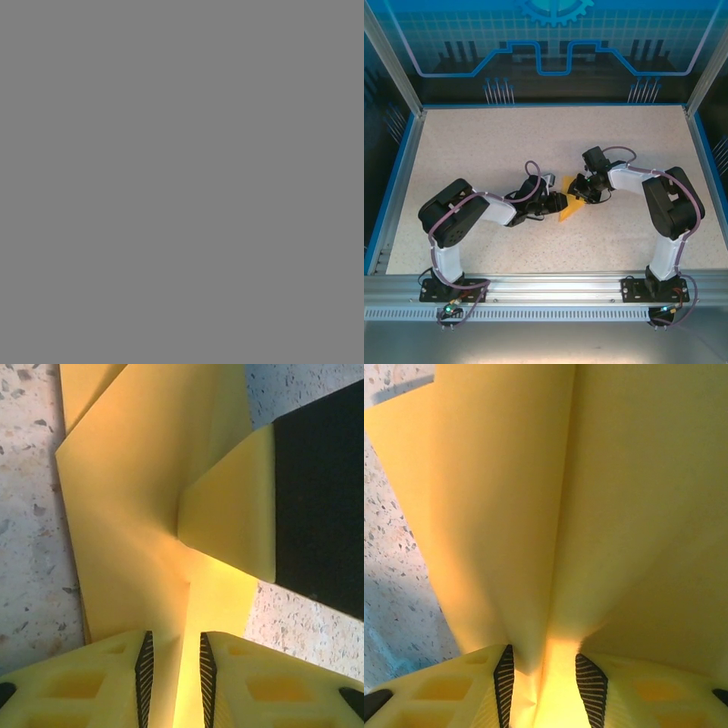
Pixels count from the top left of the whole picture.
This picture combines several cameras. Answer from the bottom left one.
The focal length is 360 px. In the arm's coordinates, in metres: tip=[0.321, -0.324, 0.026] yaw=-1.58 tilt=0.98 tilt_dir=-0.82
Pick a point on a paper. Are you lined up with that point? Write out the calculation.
Paper: pixel (127, 481)
Where the gripper would land, going straight down: (136, 638)
Offset right in the picture: about -0.009 m
Offset up in the picture: about 0.045 m
Picture right, in the arm's axes = (cos(yaw), sin(yaw)) = (cos(-1.58), sin(-1.58)) = (-0.009, -1.000)
Picture up, in the arm's axes = (-sin(yaw), cos(yaw)) = (1.000, -0.009)
Move = offset right * picture right + offset up * picture up = -0.009 * (-0.009, -1.000) + 0.045 * (1.000, -0.009) = (0.045, 0.009) m
New position = tip + move = (0.321, -0.324) + (0.045, 0.009) = (0.366, -0.315) m
Distance to move = sqrt(0.045^2 + 0.009^2) = 0.046 m
Lined up (within 0.02 m)? 0.046 >= 0.02, so no
